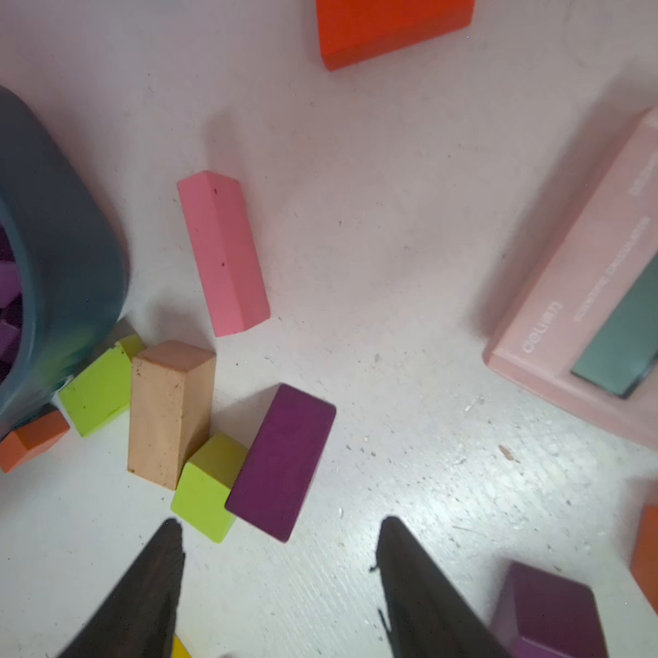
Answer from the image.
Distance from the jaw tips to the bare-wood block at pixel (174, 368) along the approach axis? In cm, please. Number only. 7.8
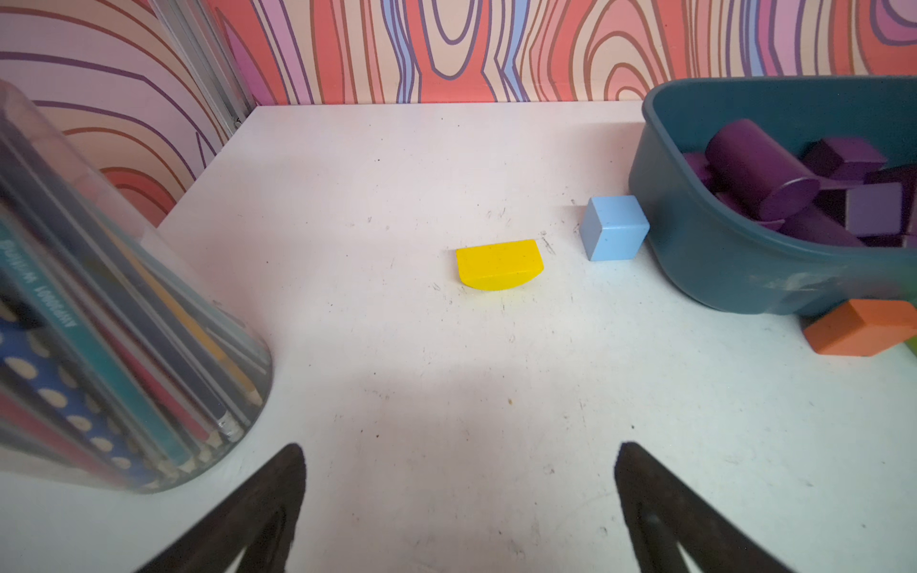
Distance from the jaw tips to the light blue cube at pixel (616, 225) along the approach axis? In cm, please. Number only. 12.8
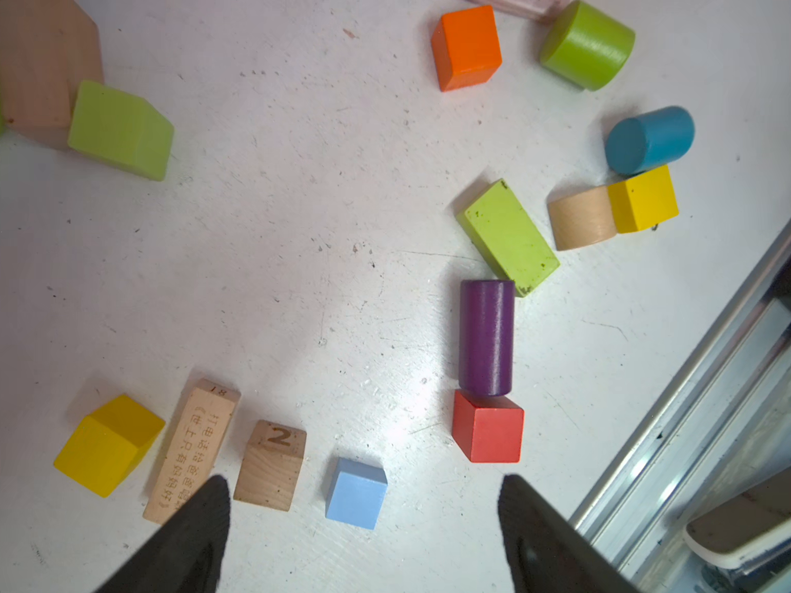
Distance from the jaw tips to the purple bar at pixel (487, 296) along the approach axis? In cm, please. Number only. 10.4
